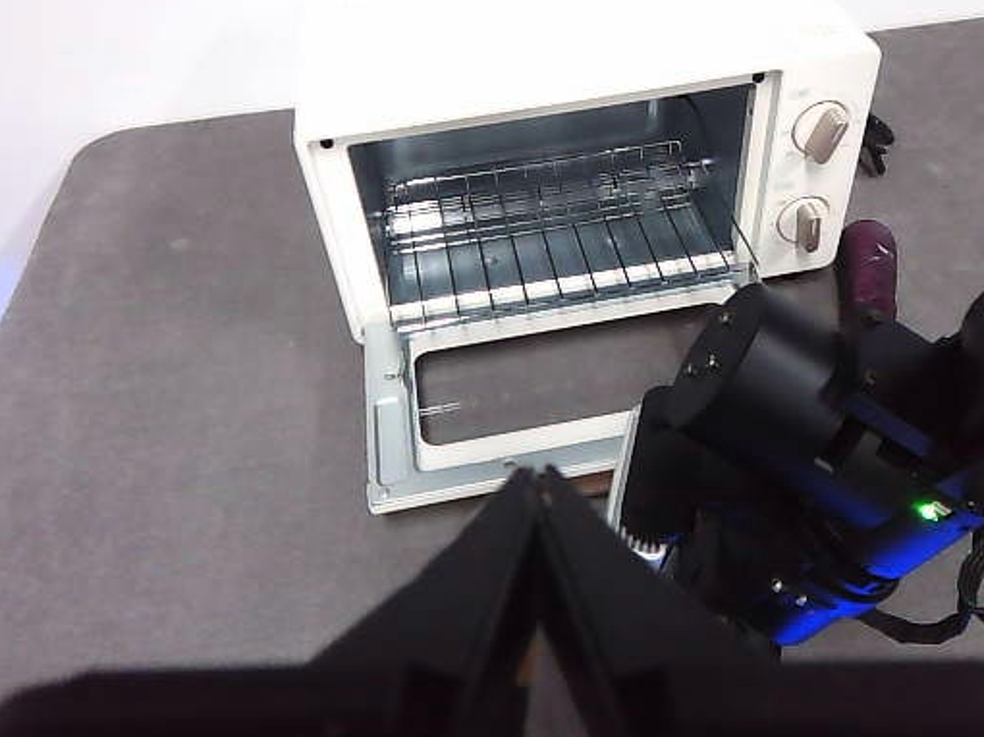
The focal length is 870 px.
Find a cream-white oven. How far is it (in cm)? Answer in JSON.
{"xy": [545, 151], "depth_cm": 76.0}
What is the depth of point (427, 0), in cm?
62.5
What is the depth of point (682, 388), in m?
0.332
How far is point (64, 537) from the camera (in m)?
0.564
